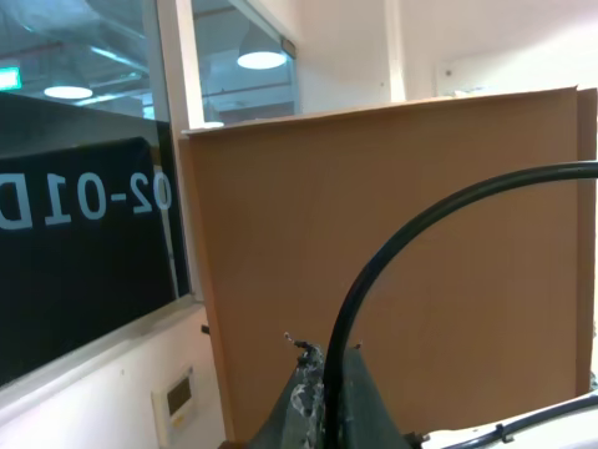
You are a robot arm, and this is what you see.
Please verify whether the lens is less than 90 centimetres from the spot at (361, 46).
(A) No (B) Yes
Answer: A
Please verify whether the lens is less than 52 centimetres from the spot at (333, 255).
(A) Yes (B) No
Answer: B
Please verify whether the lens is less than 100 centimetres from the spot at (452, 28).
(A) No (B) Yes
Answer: A
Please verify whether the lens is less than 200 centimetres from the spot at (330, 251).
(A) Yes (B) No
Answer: A
